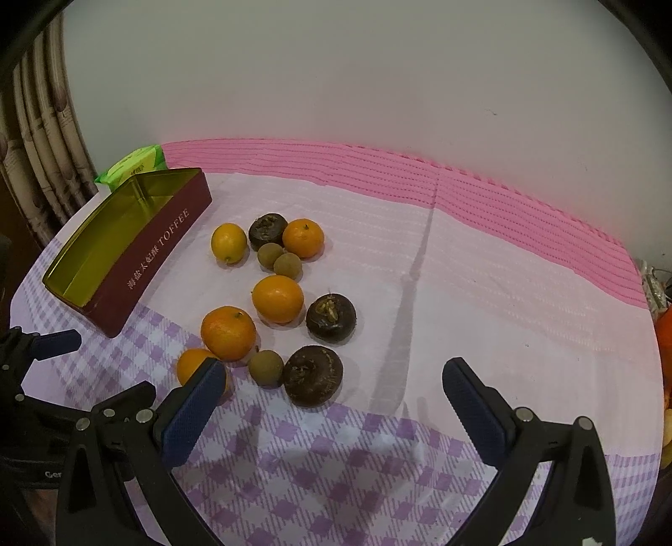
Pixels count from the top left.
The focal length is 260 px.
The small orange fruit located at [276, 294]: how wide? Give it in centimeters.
about 4.0 cm
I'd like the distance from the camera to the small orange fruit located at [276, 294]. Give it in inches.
about 7.3 in
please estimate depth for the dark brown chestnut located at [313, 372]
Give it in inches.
about 6.0 in
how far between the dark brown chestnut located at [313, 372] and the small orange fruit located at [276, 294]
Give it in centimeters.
about 6.5 cm
